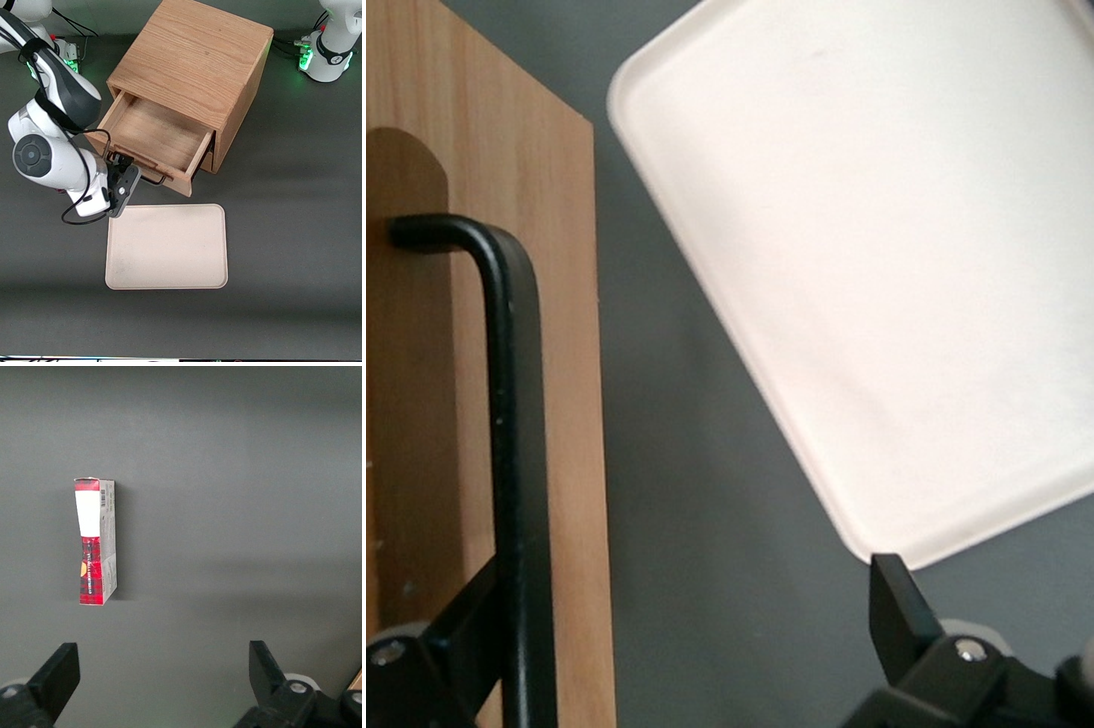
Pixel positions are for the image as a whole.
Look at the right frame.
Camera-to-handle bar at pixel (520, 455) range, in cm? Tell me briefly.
Depth: 12.4 cm.
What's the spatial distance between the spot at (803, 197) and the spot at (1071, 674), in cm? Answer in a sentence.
The distance is about 33.0 cm.
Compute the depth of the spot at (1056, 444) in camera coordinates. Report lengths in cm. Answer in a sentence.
Its depth is about 35.0 cm.
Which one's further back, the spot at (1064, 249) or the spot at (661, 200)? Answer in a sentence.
The spot at (661, 200) is more distant.
